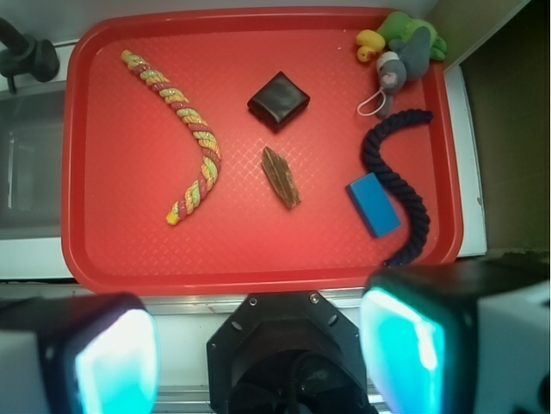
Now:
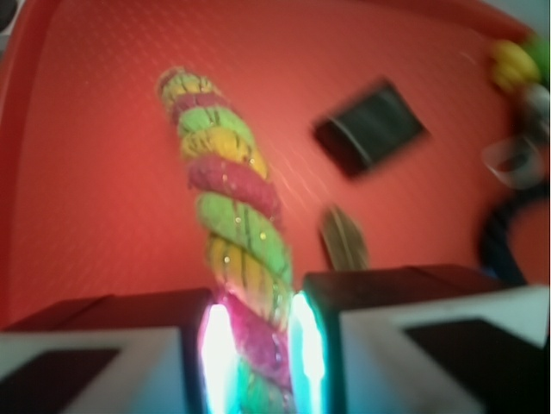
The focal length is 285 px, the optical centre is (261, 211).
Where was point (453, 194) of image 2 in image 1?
[339, 132]
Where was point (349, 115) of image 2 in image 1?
[261, 94]
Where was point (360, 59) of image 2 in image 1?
[271, 65]
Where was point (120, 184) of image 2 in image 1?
[146, 155]
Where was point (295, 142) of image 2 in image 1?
[240, 117]
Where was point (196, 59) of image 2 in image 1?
[178, 81]
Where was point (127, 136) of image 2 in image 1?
[147, 128]
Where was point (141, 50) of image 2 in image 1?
[147, 81]
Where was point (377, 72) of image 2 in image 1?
[282, 70]
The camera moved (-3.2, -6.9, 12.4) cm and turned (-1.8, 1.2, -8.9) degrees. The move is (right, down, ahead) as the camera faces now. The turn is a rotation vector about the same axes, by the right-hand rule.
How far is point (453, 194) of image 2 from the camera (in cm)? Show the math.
In image 1: (339, 132)
Lens distortion: too large to triangulate
Depth: about 17.3 cm
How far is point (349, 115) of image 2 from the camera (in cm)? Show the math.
In image 1: (261, 94)
Lens distortion: small
Without the rotation = (261, 94) rotated by (1.8, -1.2, 8.9) degrees = (274, 84)
Shift in x = 274 - 349 = -75 px
Pixels from centre = 274 - 261 = 13 px
Depth = (focal length * move right - pixels from centre * move ahead) / shift = (285 * (-3.2) - 13 * 12.4) / (-75) = (-912 - 161.2) / (-75) = -1073.2 / (-75) = 14.3 cm
